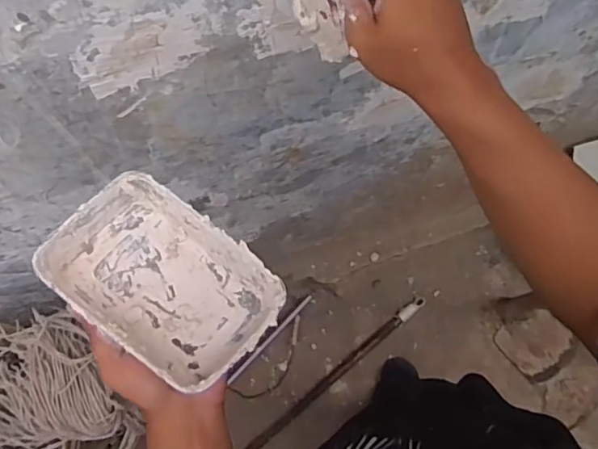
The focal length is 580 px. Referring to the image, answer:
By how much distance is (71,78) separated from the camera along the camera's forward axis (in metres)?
0.53

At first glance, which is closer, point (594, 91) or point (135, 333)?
point (135, 333)

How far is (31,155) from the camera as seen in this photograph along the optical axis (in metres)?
0.62

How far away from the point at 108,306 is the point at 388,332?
1.20 meters

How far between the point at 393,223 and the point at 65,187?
0.81 m

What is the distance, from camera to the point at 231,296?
1.576 ft

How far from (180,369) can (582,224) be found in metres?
0.31

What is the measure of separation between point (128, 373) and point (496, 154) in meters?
0.32

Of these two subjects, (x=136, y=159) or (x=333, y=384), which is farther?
(x=333, y=384)

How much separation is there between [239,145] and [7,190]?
0.28 m

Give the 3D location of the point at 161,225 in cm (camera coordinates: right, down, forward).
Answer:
(-11.7, 0.1, 49.2)

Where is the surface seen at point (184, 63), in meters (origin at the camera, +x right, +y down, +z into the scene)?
(-0.112, -0.157, 0.565)

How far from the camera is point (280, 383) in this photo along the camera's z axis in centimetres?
153.2

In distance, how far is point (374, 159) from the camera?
964mm

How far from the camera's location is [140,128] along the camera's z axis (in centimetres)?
64.6

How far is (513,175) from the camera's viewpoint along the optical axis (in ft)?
1.37

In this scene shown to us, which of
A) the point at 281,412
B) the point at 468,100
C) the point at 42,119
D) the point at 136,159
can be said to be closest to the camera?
the point at 468,100

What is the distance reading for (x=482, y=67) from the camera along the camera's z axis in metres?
0.42

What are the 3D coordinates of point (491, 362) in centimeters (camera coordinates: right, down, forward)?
(51.7, 37.1, 155.2)

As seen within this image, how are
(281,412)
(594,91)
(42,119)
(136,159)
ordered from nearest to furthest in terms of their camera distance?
(42,119)
(136,159)
(594,91)
(281,412)

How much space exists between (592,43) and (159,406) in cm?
78.0

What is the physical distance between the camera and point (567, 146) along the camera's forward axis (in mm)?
1270

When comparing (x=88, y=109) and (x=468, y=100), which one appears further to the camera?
(x=88, y=109)
